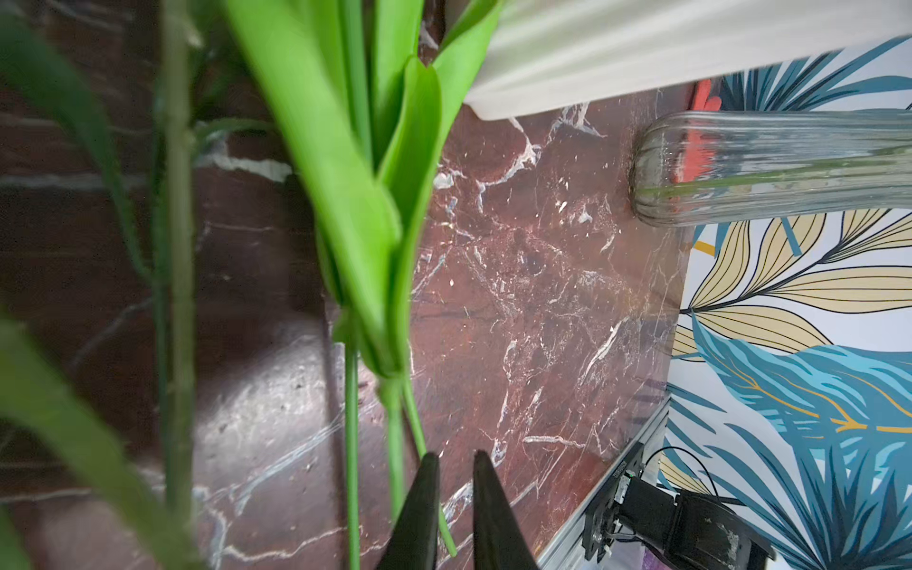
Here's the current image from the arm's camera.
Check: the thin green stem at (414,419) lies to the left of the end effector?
yes

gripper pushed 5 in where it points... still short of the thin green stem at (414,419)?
no

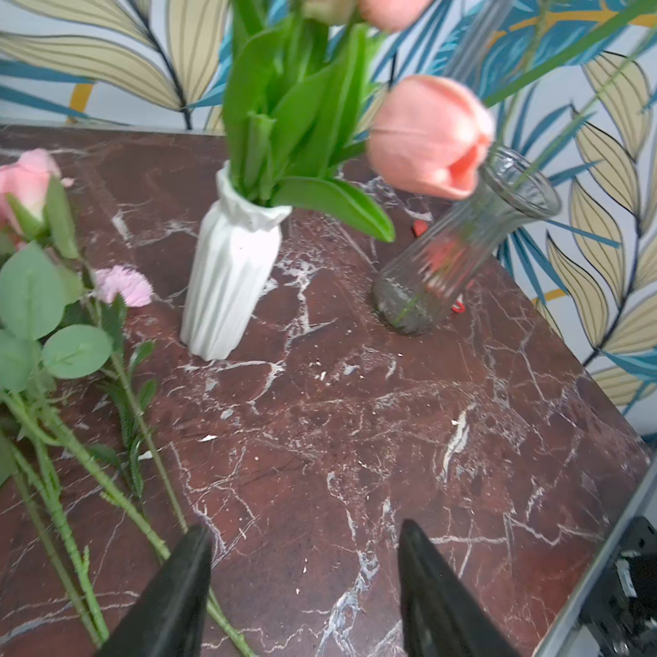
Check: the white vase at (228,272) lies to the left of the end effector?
yes

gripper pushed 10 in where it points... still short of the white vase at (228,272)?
no

